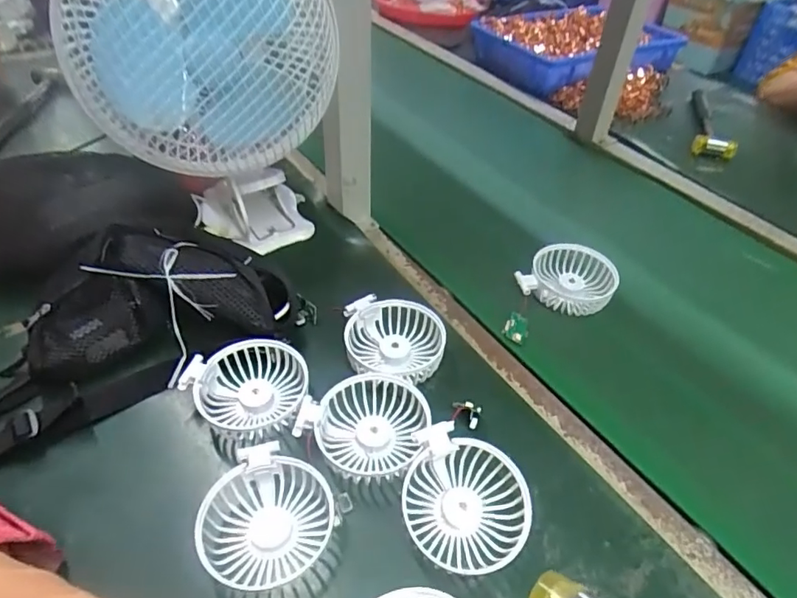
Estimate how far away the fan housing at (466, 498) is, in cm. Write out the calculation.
Edges: (453, 423), (453, 574)
True size ≈ 10.9 cm
Size in pixels = 574 - 423 = 151 px
Focal length ≈ 520 px
Depth = focal length · true size / size in pixels = 520 · 10.9 / 151 = 37.5 cm
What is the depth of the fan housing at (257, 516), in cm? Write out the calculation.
Edges: (315, 467), (213, 578)
True size ≈ 10.7 cm
Size in pixels = √((315 - 213)² + (578 - 467)²) = 151 px
Depth = focal length · true size / size in pixels = 520 · 10.7 / 151 = 36.8 cm
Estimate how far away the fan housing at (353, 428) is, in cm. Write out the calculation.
Edges: (294, 425), (431, 425)
True size ≈ 10.9 cm
Size in pixels = 431 - 294 = 137 px
Depth = focal length · true size / size in pixels = 520 · 10.9 / 137 = 41.4 cm
